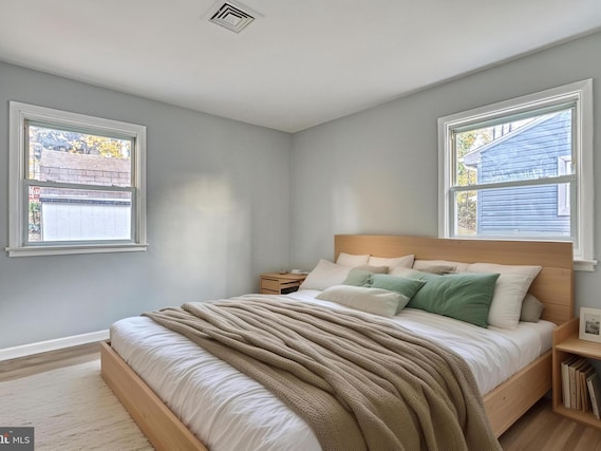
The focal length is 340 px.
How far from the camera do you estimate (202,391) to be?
142 cm

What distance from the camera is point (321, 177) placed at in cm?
444

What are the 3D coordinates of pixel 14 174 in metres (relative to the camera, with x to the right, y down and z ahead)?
(-2.41, -0.43, 2.88)

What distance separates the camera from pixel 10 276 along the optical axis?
113 inches

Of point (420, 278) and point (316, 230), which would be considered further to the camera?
point (316, 230)

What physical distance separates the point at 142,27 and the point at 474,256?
305 cm

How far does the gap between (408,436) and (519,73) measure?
2820 millimetres

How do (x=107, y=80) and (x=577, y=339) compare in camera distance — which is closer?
(x=577, y=339)

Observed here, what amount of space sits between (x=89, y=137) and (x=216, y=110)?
52.7 inches

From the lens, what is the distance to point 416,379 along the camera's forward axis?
1416 millimetres

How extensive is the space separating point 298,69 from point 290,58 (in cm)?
19

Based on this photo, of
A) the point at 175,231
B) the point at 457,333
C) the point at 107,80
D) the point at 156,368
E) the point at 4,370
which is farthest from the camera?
the point at 175,231

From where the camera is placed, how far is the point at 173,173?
149 inches

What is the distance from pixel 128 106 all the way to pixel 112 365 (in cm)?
253

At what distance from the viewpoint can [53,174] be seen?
123 inches

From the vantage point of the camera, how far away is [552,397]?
219 cm

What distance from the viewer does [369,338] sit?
1.81 metres

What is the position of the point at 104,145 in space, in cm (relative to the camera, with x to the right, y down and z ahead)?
(-195, -80, 340)

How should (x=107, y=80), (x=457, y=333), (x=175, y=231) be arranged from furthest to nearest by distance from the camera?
(x=175, y=231)
(x=107, y=80)
(x=457, y=333)

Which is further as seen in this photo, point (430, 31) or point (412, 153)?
point (412, 153)

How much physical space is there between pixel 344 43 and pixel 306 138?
216 cm

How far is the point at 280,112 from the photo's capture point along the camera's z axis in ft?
13.2

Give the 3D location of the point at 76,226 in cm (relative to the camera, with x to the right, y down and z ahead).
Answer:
(-213, 1, 326)
